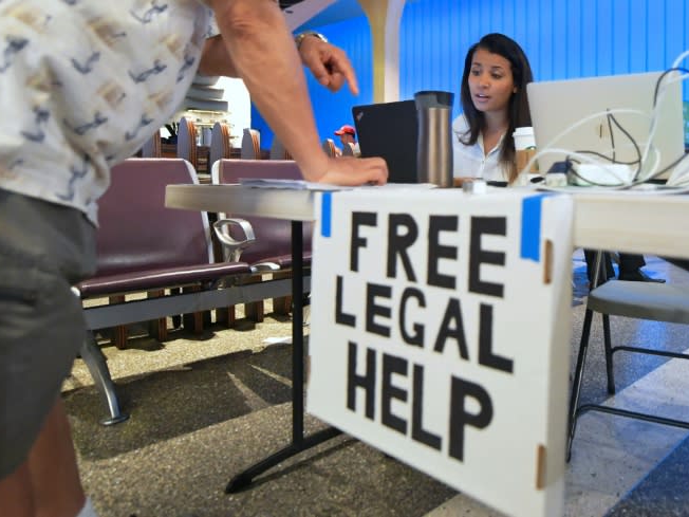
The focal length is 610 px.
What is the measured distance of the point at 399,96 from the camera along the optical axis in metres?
8.34

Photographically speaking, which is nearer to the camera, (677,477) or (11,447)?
(11,447)

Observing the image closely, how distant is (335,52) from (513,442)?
2.84ft

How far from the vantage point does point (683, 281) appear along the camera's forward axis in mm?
4339

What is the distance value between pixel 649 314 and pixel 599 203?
0.97 metres

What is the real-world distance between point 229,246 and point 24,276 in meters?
1.85

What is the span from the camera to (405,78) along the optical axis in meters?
8.33

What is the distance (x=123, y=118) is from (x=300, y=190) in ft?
1.09

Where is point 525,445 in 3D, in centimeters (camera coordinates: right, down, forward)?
(19, 20, 65)

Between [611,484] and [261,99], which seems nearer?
[261,99]

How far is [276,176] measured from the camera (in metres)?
2.79

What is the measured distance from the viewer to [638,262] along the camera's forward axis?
359 cm

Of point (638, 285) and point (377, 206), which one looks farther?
point (638, 285)

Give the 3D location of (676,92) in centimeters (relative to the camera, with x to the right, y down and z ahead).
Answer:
(68, -34, 122)

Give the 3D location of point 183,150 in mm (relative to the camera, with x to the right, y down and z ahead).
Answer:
(-1269, -849, 4826)

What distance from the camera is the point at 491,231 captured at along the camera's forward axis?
0.67 meters

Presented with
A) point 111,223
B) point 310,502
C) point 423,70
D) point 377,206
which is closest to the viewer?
point 377,206

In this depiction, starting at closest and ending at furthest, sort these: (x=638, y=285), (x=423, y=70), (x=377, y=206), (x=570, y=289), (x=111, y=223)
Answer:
(x=570, y=289)
(x=377, y=206)
(x=638, y=285)
(x=111, y=223)
(x=423, y=70)

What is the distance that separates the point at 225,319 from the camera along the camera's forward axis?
308 cm

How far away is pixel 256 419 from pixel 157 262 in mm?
796

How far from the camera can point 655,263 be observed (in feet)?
17.2

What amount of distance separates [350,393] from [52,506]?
17.9 inches

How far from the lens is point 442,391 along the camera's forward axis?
74cm
